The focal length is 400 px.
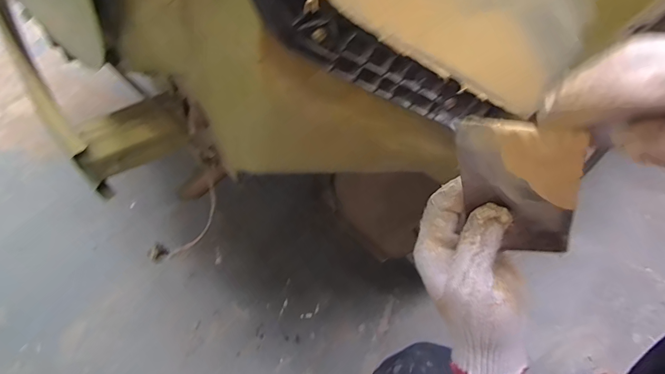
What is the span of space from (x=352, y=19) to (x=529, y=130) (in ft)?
0.460

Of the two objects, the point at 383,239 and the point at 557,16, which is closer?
the point at 557,16

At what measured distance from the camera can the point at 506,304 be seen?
29.0cm

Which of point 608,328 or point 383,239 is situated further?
point 608,328

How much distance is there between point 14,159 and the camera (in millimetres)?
1295

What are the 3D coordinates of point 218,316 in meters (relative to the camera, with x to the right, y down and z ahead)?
(-0.264, 0.301, 0.923)

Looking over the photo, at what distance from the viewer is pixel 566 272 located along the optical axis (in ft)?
3.272

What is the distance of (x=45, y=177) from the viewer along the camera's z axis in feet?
4.194

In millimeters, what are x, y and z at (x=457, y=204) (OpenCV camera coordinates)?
(98, 13, 310)

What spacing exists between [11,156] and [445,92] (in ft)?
4.893

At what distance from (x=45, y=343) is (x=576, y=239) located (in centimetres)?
131.2

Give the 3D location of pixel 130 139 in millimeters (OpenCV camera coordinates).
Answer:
(-276, -65, 543)

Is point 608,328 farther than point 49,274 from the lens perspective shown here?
No

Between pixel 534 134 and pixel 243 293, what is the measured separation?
2.812ft

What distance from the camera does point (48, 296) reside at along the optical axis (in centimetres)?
101.0

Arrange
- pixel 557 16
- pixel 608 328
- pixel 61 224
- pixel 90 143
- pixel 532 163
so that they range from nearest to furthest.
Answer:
pixel 532 163
pixel 557 16
pixel 90 143
pixel 608 328
pixel 61 224

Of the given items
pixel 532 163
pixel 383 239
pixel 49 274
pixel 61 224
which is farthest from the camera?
pixel 61 224

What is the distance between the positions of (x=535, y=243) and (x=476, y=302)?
78 mm

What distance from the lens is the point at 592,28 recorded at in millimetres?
729

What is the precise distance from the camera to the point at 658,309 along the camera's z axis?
0.982 meters

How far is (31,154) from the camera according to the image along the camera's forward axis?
1.327 m

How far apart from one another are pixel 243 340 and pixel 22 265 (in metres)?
0.645

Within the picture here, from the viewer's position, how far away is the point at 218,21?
0.331 meters
